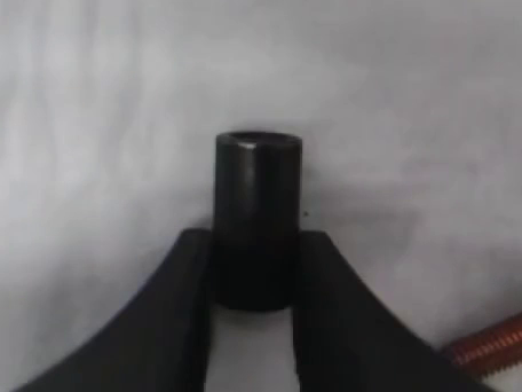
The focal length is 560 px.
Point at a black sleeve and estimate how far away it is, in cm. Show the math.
Pixel: (259, 202)
Endpoints: (213, 220), (299, 223)
Span in pixels = sqrt((299 - 213)^2 + (223 - 220)^2) = 86 px
True span: about 1.8 cm
Depth = focal length * true span / span in pixels = 560 * 1.8 / 86 = 11.7 cm
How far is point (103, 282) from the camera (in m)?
0.124
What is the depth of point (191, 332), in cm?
8.5
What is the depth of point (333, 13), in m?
0.125
